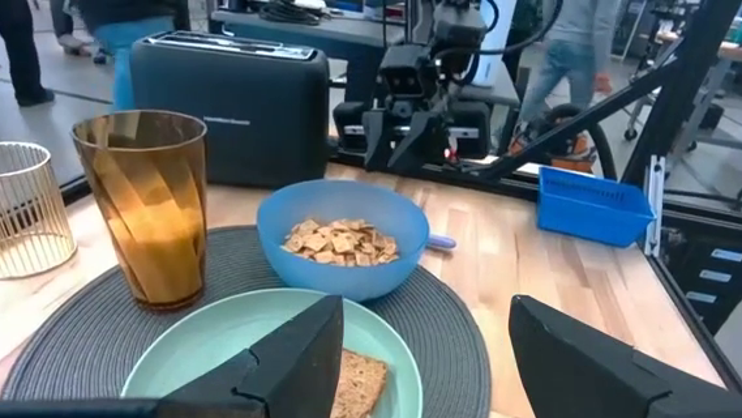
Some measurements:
Relative to the end effector, the blue bowl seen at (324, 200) falls on the left.
For the TCP to aim directly at the brown toast slice, the required in-plane correction is 30 mm to the left and 148 mm down.
The approach-axis offset between the TCP and the blue utensil handle is 394 mm.
